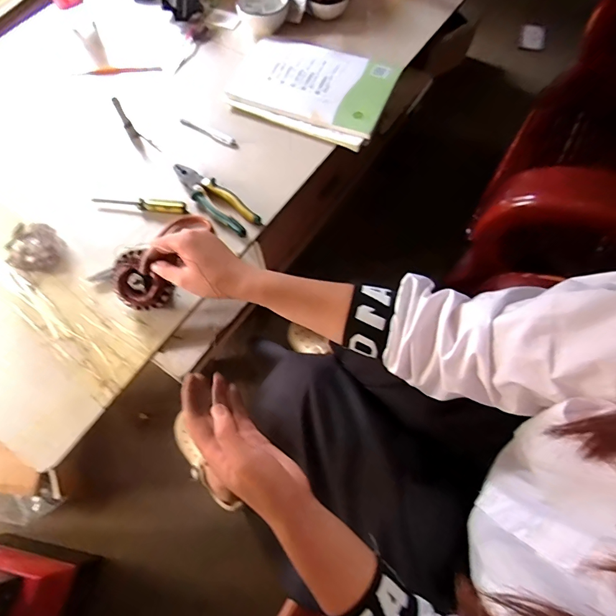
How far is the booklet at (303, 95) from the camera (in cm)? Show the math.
Edge pixels: (239, 64), (382, 112)
Actual size across the line of sight ≈ 29.3 cm
Apparent size = √((382 − 239)² + (112 − 64)²) = 151 px
Focal length ≈ 390 px
Distance from the camera = focal length × actual size / apparent size = 390 × 29.3 / 151 = 75.7 cm
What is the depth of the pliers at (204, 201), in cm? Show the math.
Edge pixels: (176, 163), (257, 226)
Actual size across the line of sight ≈ 17.5 cm
Apparent size = √((257 − 176)² + (226 − 163)²) = 103 px
Distance from the camera = focal length × actual size / apparent size = 390 × 17.5 / 103 = 66.3 cm
